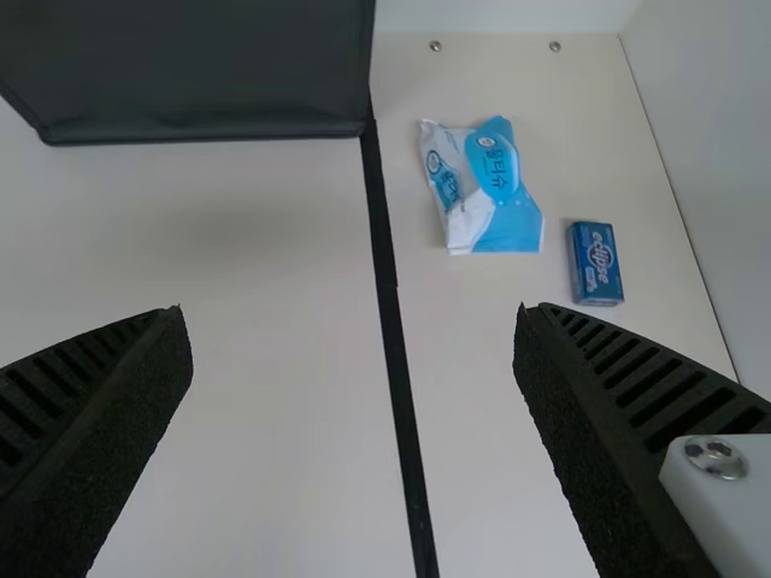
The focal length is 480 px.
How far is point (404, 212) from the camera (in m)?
0.446
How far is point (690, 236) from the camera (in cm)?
46.9
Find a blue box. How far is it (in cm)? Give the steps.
Position in the image: (596, 263)
Endpoints: (589, 222), (599, 305)
Size in the image = sqrt((599 - 589)^2 + (305 - 222)^2) = 84 px
Real size: about 8.0 cm
Depth = focal length * real size / size in the image = 480 * 8.0 / 84 = 45.7 cm
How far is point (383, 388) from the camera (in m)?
0.389
